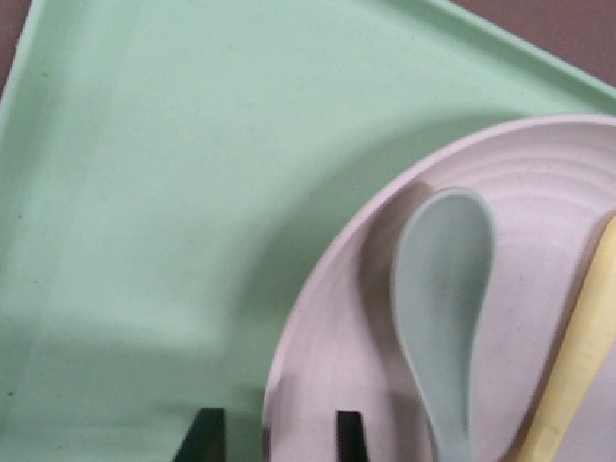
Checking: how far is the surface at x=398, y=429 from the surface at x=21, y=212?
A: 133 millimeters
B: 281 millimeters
A
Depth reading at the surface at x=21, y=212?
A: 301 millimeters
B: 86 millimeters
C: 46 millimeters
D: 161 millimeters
D
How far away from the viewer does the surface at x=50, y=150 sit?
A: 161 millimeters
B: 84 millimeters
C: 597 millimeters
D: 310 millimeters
A
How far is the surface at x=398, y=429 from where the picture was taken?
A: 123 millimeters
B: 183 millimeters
B
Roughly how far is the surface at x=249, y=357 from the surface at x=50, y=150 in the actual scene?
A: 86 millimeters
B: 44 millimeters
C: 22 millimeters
A
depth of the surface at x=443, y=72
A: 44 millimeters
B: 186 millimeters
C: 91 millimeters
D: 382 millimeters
B
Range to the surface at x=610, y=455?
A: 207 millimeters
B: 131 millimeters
A
